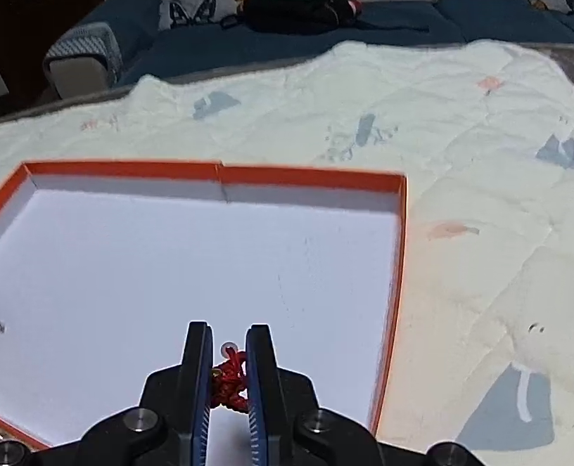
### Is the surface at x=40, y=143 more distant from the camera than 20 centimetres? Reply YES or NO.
YES

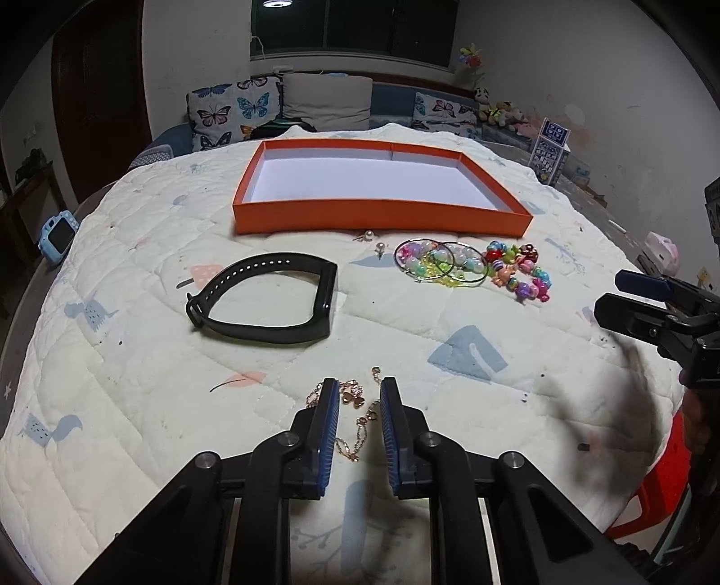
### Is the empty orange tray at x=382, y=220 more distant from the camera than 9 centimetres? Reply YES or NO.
YES

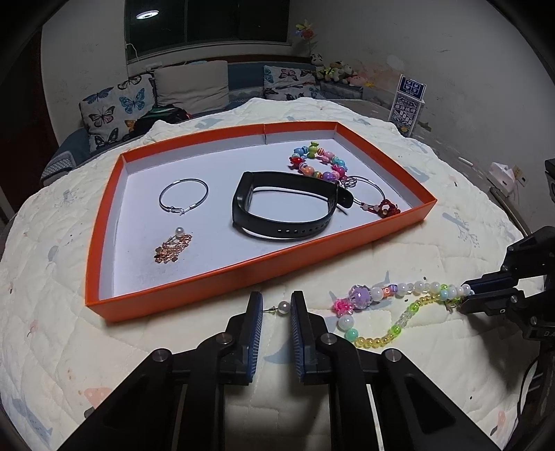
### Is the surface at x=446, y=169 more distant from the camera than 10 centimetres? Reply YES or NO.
YES

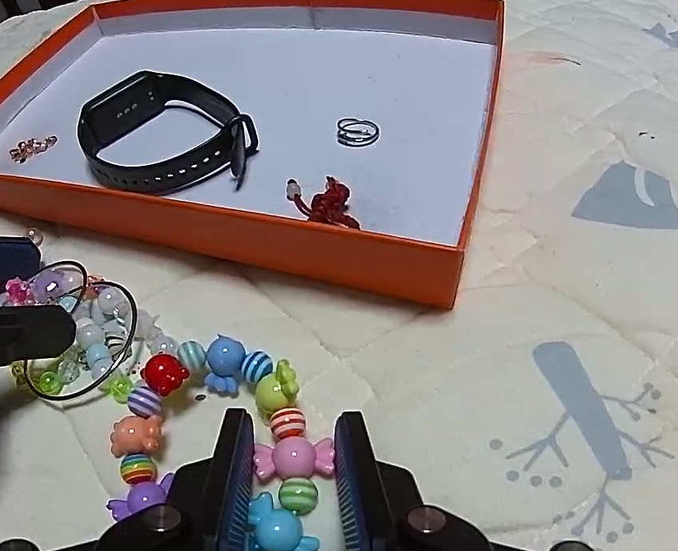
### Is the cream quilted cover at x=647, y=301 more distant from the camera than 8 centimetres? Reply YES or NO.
YES

